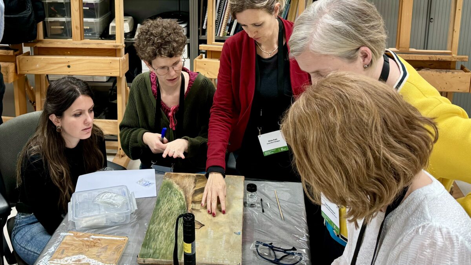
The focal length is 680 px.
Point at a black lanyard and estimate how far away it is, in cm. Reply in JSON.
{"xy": [280, 73], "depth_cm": 233.5}
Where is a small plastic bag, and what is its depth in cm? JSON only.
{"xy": [110, 199], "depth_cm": 212.7}
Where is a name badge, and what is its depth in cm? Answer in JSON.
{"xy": [330, 213], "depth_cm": 199.5}
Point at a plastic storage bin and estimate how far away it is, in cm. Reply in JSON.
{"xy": [101, 210], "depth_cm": 208.4}
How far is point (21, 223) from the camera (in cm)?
229.9
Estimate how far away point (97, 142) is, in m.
2.551
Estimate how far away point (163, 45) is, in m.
2.498
